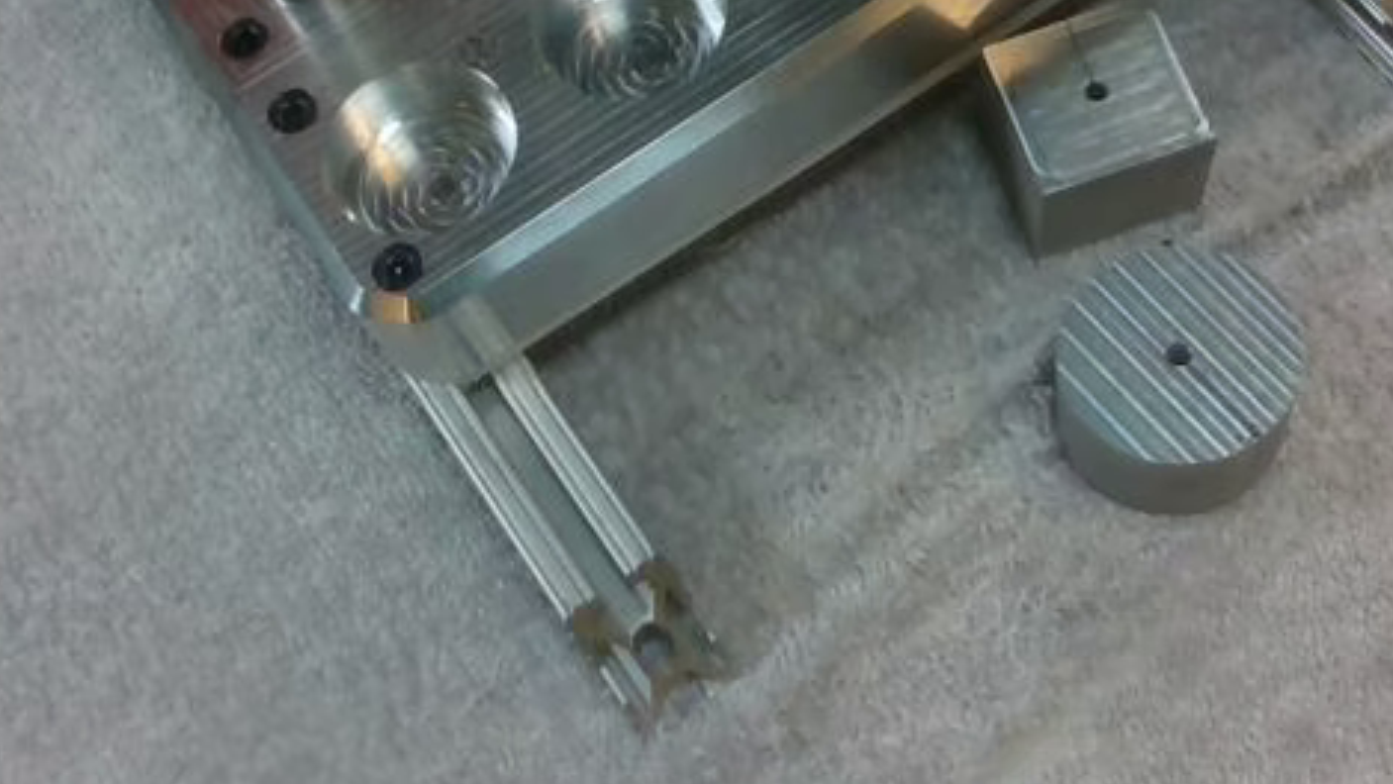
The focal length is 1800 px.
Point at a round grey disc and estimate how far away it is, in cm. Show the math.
Pixel: (1183, 348)
Edges: (1180, 247), (1180, 512)
Size in pixels = 512 - 247 = 265 px
Physical size ≈ 5.5 cm
Depth = focal length × physical size / size in pixels = 1800 × 5.5 / 265 = 37.4 cm
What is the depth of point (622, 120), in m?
0.371
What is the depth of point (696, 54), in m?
0.375
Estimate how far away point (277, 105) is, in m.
0.379
